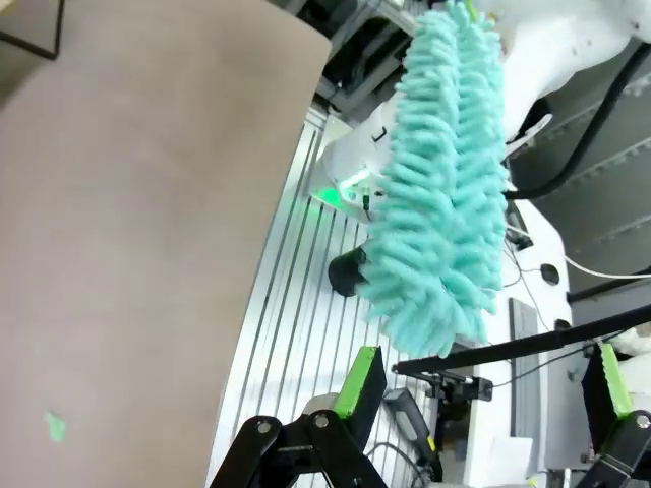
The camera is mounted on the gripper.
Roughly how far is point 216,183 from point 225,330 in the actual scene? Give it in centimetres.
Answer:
16.0 centimetres
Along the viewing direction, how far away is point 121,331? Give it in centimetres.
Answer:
29.8 centimetres
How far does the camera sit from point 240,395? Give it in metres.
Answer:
0.429 metres
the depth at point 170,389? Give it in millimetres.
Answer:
308 millimetres
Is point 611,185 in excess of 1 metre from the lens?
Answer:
Yes
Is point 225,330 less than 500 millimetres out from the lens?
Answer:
Yes
